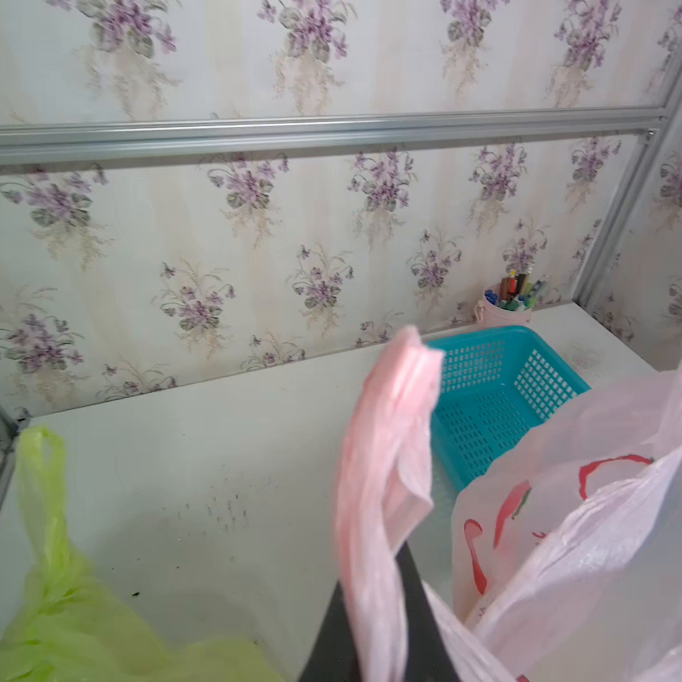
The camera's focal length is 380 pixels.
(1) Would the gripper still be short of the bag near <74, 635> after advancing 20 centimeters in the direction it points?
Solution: No.
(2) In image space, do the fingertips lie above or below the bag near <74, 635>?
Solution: Above.
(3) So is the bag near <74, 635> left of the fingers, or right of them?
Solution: Left.
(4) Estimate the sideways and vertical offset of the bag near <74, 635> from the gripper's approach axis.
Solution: 21.6 centimeters to the left; 21.1 centimeters down.
